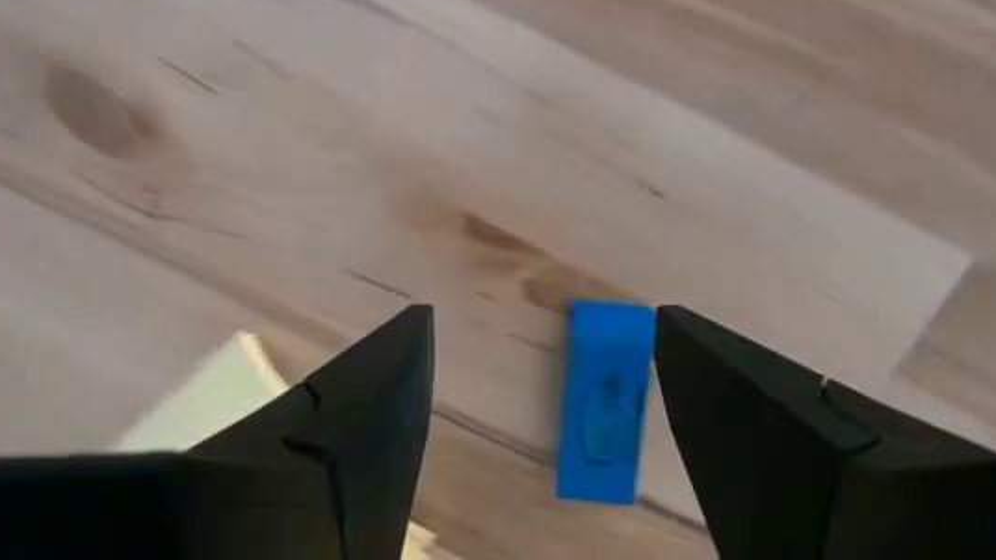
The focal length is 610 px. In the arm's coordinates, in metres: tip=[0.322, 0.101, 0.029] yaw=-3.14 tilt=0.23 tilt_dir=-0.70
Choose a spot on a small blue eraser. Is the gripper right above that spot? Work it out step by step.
Small blue eraser: at (610, 330)
Spot straight below the gripper: (569, 274)
Gap right in the picture ≈ 0.010 m
Gap up in the picture ≈ -0.013 m
Picture right, in the arm's axes = (cos(yaw), sin(yaw)) = (cos(-3.14), sin(-3.14)) = (-1.000, -0.002)
Picture up, in the arm's axes = (-sin(yaw), cos(yaw)) = (0.002, -1.000)
Move = gap right * picture right + gap up * picture up = 0.010 * (-1.000, -0.002) + (-0.013) * (0.002, -1.000) = (-0.010, 0.013) m
New position = tip + move = (0.322, 0.101) + (-0.010, 0.013) = (0.312, 0.114) m
Distance to move = sqrt((-0.010)^2 + 0.013^2) = 0.016 m
Lined up (within 0.02 m)? 0.016 < 0.02, so yes
